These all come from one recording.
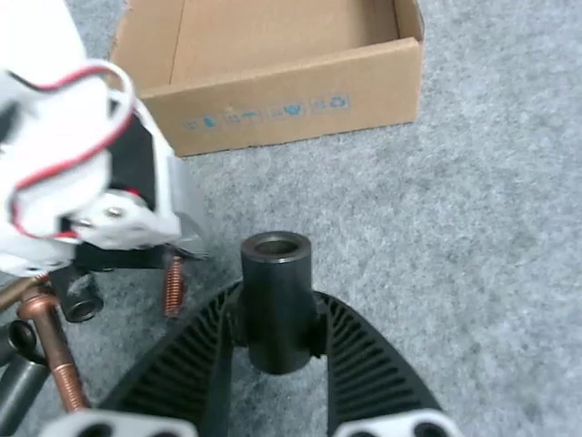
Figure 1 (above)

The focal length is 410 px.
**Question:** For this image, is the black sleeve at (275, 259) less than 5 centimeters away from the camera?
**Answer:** no

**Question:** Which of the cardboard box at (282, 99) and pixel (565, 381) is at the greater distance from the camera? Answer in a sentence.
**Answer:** Comparing pixel (565, 381) and the cardboard box at (282, 99), the more distant object is the cardboard box at (282, 99).

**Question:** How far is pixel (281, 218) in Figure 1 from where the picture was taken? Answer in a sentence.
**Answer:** From the lens, pixel (281, 218) in Figure 1 is about 20.5 centimeters away.

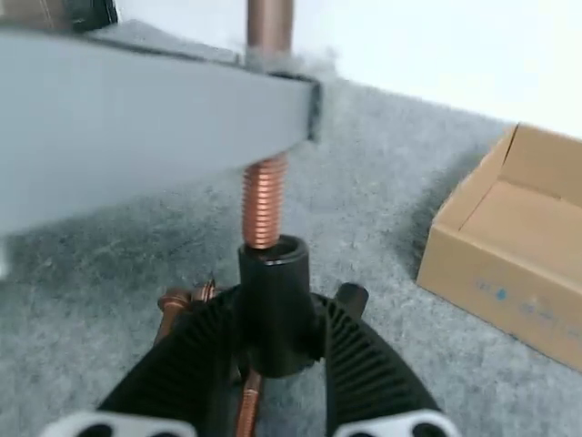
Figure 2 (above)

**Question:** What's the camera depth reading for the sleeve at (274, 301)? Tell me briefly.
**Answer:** The sleeve at (274, 301) is at a depth of 10.2 centimeters.

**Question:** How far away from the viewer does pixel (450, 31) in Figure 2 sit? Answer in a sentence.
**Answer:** The range from the camera to pixel (450, 31) in Figure 2 is 41.3 centimeters.

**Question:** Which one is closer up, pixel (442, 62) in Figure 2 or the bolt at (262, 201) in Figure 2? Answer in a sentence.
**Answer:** In the depth comparison of pixel (442, 62) in Figure 2 and the bolt at (262, 201) in Figure 2, the closer one is the bolt at (262, 201) in Figure 2.

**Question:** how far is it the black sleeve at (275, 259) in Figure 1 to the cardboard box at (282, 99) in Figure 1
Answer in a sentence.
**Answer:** Between the black sleeve at (275, 259) in Figure 1 and the cardboard box at (282, 99) in Figure 1, the distance is 11.3 centimeters.

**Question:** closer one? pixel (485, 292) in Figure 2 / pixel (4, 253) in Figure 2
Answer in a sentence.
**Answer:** Looking at pixel (485, 292) in Figure 2 and pixel (4, 253) in Figure 2, the camera sits closer to pixel (485, 292) in Figure 2.

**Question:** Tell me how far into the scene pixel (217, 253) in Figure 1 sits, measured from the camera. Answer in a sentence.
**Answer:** The range from the camera to pixel (217, 253) in Figure 1 is 20.5 centimeters.

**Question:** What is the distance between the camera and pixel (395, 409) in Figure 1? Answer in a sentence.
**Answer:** As far as I can tell, pixel (395, 409) in Figure 1 is 8.1 centimeters from the camera.

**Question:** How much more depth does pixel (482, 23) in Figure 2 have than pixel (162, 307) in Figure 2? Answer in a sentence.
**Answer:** Relative to the camera, pixel (482, 23) in Figure 2 is deeper than pixel (162, 307) in Figure 2 by 16.4 centimeters.

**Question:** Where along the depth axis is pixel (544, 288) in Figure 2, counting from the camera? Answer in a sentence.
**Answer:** Pixel (544, 288) in Figure 2 has a depth from the camera of 19.7 centimeters.

